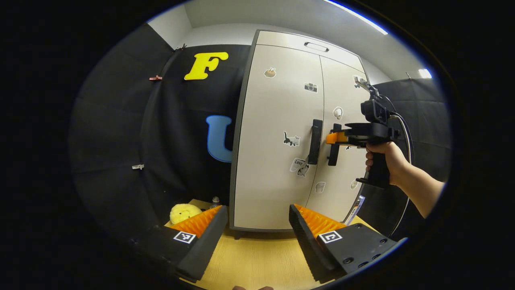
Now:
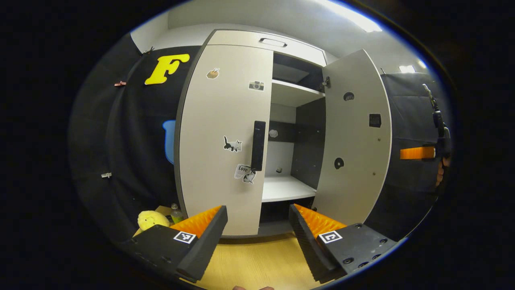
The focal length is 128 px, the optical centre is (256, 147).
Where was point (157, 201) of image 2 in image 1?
[190, 195]
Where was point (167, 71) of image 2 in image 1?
[207, 68]
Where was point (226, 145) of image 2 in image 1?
[285, 139]
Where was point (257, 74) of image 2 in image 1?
[310, 76]
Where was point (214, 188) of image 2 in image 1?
[269, 180]
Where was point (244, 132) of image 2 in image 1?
[302, 129]
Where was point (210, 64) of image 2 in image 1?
[265, 63]
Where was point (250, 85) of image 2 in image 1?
[305, 86]
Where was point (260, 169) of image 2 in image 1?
[315, 163]
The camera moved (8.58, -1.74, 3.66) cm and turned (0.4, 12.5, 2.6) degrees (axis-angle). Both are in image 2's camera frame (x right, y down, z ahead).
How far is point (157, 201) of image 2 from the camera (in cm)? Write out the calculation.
Same point in image 1: (190, 195)
Lens distortion: too large to triangulate
Estimated depth ≈ 61.2 cm
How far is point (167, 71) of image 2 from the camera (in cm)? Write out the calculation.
Same point in image 1: (207, 68)
Lens distortion: too large to triangulate
Estimated depth ≈ 56.1 cm
